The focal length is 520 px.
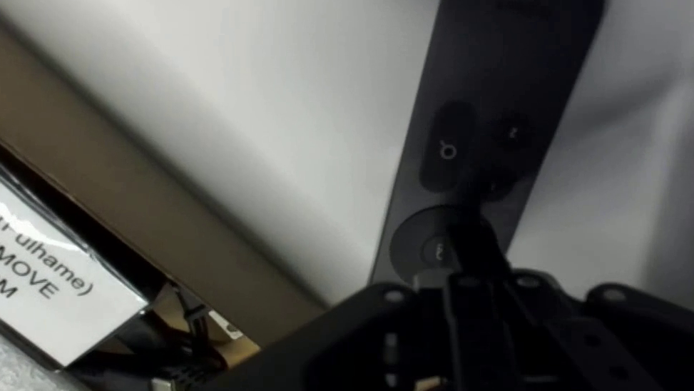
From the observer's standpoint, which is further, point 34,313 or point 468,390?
point 34,313

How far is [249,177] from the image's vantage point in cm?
18.7

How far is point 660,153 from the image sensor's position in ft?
0.585

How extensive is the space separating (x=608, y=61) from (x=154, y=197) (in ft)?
0.491

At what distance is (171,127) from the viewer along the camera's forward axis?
178mm

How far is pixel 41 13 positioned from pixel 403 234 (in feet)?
0.441

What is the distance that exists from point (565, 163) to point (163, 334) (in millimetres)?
153

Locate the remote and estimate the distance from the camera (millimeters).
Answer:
(516, 48), 155 millimeters

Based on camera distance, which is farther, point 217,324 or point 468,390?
point 217,324

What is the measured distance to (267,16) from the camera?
0.524 ft

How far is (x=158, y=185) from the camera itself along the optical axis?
0.570 feet

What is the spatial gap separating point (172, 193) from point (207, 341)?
63 mm

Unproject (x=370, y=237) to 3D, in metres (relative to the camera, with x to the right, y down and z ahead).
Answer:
(0.009, 0.016, 0.199)

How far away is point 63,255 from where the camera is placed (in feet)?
0.513

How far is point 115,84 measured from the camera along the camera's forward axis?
17.1 centimetres

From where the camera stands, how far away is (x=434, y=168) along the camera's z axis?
0.581 feet

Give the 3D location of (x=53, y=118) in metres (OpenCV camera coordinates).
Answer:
(-0.084, -0.022, 0.154)

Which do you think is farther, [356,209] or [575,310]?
[356,209]
